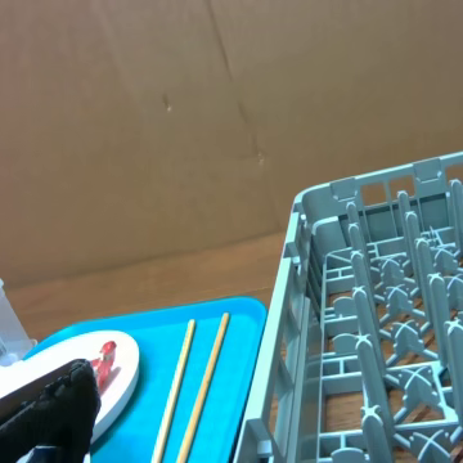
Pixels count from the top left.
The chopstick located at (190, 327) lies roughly 39.0 centimetres from the fingertips.
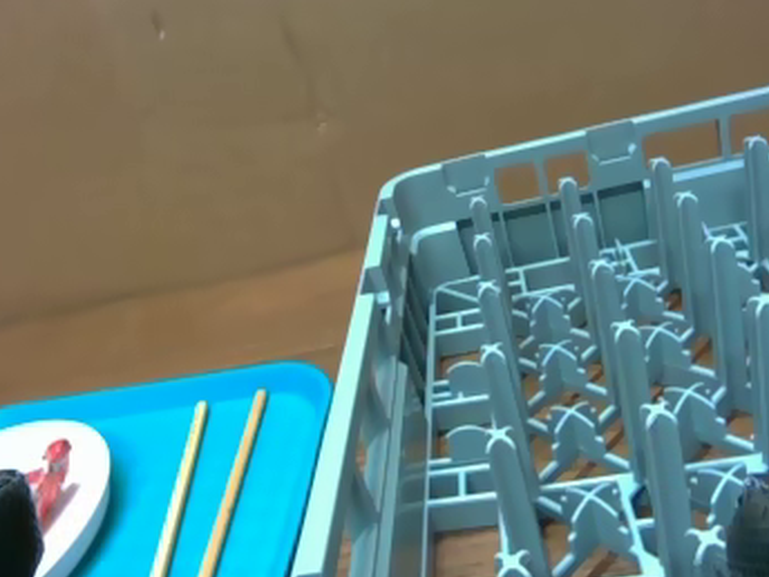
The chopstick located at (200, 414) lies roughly 39.0 centimetres from the fingertips.
